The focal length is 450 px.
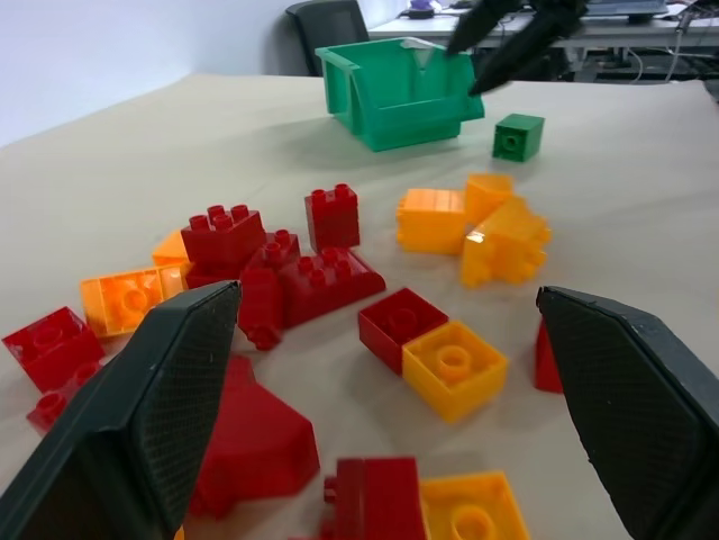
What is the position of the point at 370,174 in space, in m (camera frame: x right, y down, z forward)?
(0.010, -0.088, 0.404)

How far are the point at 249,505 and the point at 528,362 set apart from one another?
5.27 inches

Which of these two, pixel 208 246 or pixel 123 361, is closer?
pixel 123 361

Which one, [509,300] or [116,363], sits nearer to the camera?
[116,363]

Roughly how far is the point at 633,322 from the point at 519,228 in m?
0.172

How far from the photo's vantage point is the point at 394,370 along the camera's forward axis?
0.203 metres

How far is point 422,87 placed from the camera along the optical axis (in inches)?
19.98

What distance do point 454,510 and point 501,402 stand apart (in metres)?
0.065

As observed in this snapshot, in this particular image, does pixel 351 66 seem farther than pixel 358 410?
Yes

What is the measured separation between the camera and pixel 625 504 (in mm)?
71

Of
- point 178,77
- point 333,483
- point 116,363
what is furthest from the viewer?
point 178,77

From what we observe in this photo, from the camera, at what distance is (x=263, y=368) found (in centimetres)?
21.6

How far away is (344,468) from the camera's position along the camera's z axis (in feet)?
0.466

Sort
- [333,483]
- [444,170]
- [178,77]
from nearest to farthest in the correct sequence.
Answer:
[333,483] → [444,170] → [178,77]

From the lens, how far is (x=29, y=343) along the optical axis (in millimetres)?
205

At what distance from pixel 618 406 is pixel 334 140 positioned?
45.8 centimetres

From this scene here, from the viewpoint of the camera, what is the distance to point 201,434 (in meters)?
0.076

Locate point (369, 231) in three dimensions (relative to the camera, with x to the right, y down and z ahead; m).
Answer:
(0.007, -0.029, 0.316)

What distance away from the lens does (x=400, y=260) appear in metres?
0.285

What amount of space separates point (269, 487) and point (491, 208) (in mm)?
197

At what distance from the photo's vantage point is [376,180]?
0.390 meters

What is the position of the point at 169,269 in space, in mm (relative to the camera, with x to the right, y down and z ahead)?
(-100, -1, 233)

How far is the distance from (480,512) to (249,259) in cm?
17.2
